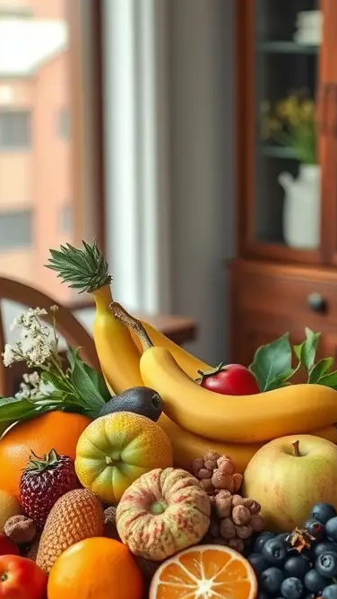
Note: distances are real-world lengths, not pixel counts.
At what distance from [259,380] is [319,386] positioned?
157 mm

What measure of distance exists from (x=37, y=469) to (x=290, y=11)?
2540mm

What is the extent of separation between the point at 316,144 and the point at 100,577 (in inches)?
100

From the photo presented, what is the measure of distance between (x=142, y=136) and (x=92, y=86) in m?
0.21

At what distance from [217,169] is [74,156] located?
1.56 ft

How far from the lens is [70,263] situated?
1.18 m

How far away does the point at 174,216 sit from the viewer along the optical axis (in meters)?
3.58

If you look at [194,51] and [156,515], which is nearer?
[156,515]

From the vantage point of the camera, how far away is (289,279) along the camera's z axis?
3361mm

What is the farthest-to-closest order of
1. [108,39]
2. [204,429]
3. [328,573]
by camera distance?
1. [108,39]
2. [204,429]
3. [328,573]

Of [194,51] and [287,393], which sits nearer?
[287,393]

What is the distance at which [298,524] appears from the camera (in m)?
1.03

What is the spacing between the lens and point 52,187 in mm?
3456

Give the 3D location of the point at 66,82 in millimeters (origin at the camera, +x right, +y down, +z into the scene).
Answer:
(-297, -635, 3436)

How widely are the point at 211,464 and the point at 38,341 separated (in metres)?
0.24

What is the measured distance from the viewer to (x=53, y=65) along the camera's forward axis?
134 inches

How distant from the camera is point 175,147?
11.7 ft

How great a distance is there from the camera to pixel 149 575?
100cm

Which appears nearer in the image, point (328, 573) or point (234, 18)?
point (328, 573)

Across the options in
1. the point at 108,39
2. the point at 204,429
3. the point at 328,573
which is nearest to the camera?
the point at 328,573

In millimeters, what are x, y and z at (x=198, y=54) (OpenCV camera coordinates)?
(91, -742, 3552)

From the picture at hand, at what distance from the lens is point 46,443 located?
1.16m

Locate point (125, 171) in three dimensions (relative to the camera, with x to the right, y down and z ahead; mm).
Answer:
(-126, -378, 3470)
